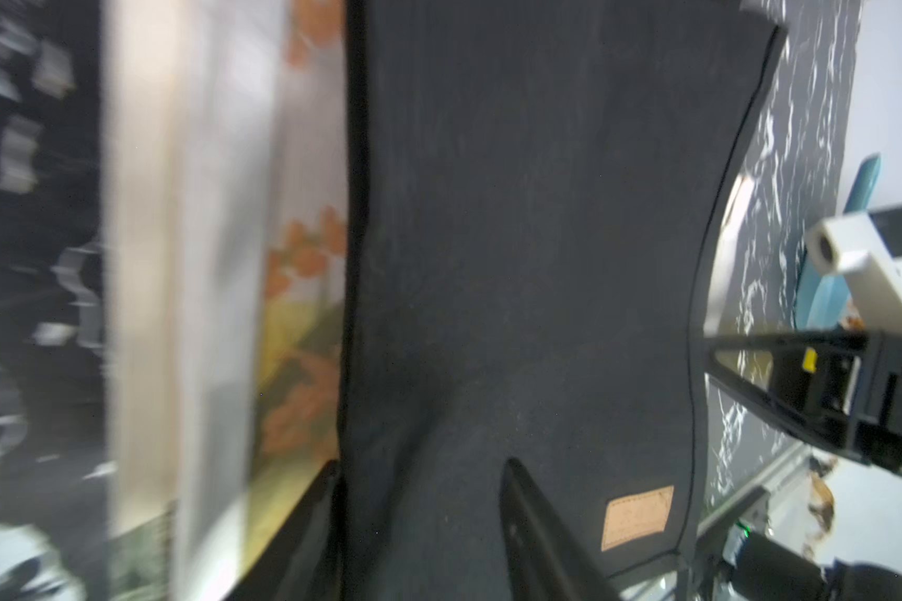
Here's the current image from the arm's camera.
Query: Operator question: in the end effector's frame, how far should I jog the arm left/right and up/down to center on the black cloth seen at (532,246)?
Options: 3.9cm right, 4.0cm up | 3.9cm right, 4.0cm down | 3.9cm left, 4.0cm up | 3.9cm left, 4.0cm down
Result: 3.9cm right, 4.0cm up
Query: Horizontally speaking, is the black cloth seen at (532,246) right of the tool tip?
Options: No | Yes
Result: Yes
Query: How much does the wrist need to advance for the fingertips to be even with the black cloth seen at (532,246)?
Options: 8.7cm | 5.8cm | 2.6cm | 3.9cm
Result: 5.8cm
